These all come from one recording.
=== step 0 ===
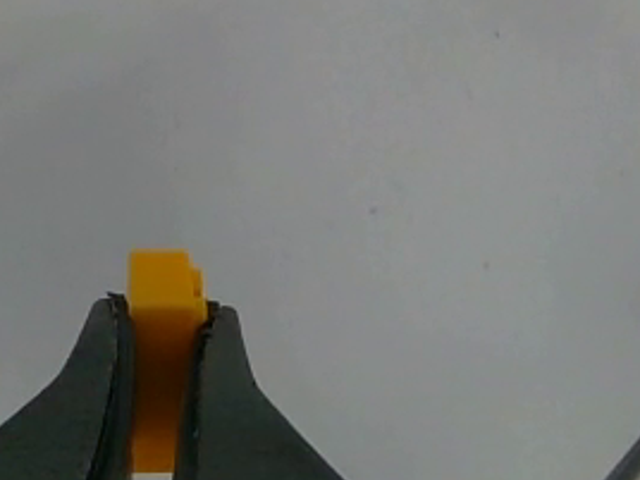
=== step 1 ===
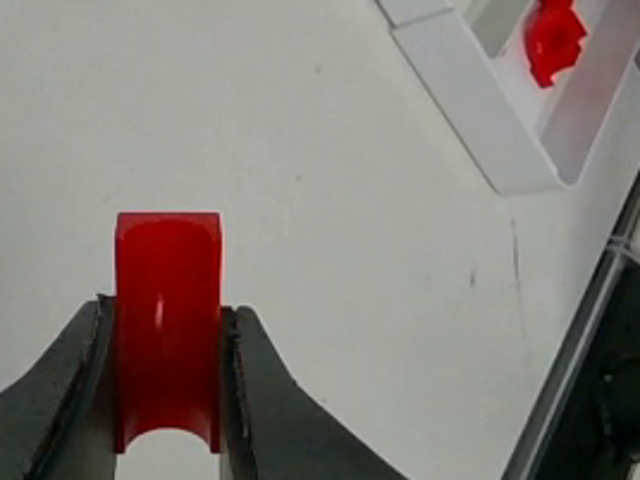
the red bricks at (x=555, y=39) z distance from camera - 0.60 m.
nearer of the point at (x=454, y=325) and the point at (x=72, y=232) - The point at (x=72, y=232).
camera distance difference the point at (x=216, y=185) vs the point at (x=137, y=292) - 0.28 m.
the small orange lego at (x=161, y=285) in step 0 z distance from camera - 0.14 m.
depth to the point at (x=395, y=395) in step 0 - 0.42 m.
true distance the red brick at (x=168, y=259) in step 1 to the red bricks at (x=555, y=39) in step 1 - 0.51 m.
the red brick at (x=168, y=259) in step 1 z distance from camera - 0.14 m.
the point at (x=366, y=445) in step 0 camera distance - 0.41 m.
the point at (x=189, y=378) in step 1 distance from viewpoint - 0.11 m.
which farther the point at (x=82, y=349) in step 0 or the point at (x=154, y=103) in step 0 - The point at (x=154, y=103) in step 0.
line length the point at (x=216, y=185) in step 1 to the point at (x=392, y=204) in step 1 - 0.12 m.
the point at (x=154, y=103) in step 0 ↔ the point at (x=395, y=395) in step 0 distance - 0.17 m.
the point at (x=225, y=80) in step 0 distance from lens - 0.36 m.
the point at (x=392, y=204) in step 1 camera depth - 0.50 m.
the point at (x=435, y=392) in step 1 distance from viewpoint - 0.51 m.
